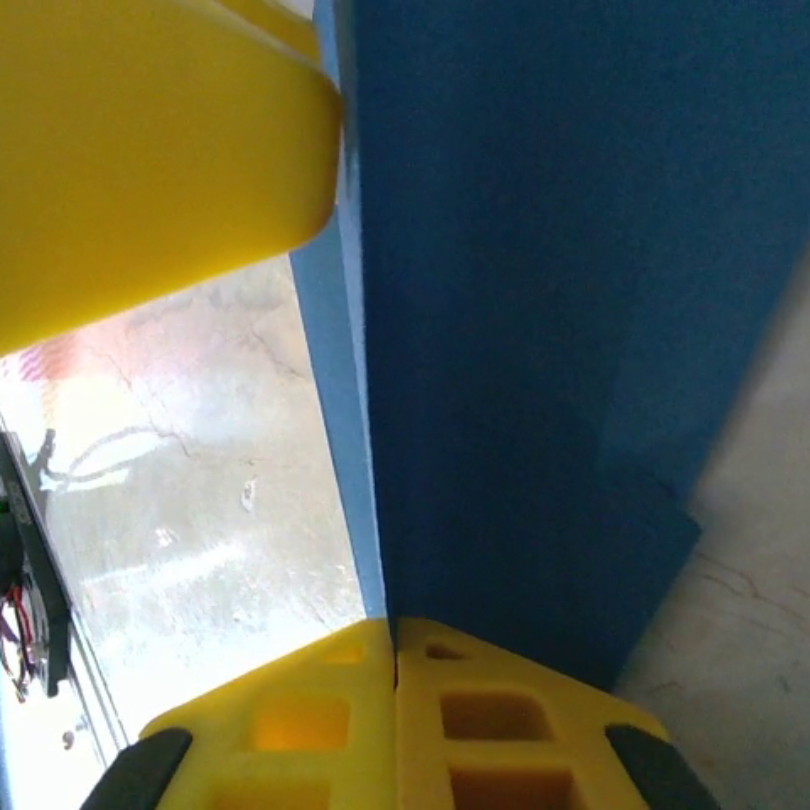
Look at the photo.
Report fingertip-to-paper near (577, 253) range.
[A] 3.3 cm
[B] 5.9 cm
[B]
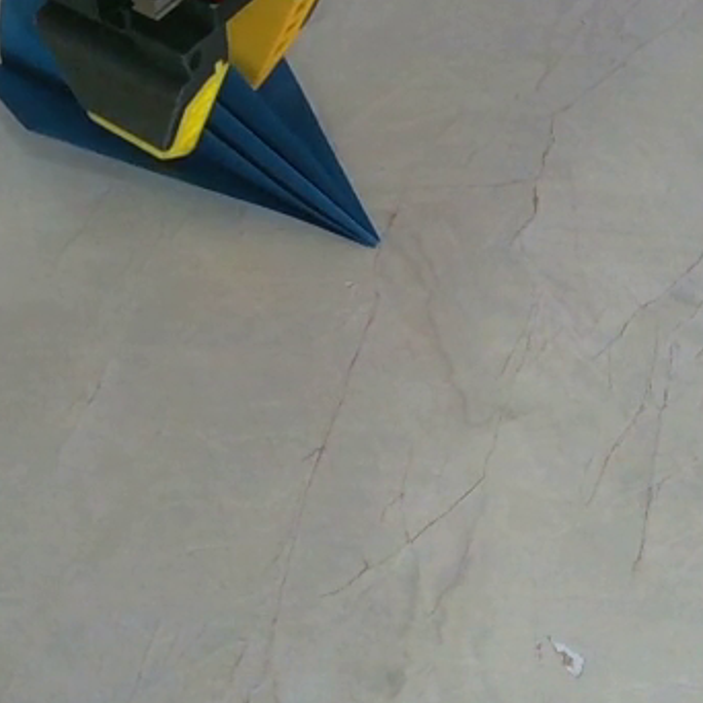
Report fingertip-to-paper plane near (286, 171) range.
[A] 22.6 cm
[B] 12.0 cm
[A]
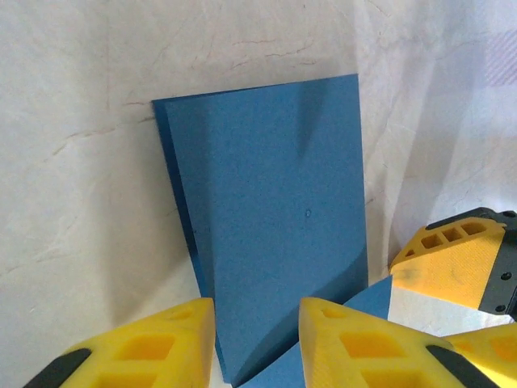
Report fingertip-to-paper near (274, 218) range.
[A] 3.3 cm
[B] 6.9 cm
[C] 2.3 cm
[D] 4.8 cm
[A]
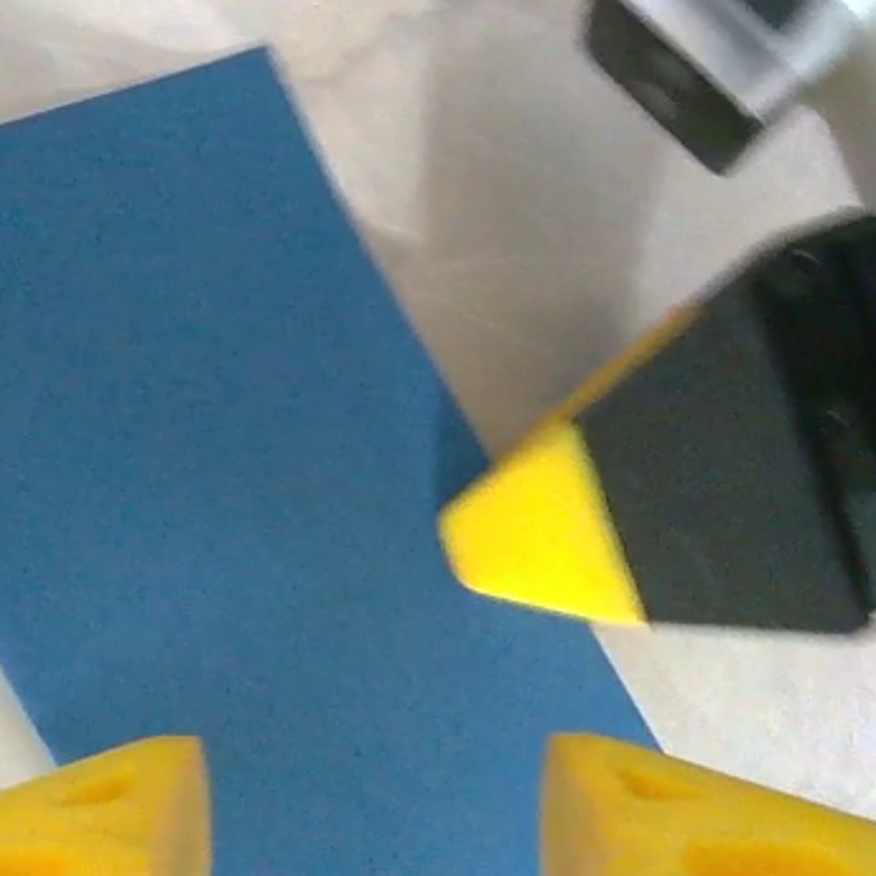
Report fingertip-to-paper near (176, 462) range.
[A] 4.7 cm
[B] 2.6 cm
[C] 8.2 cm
[C]
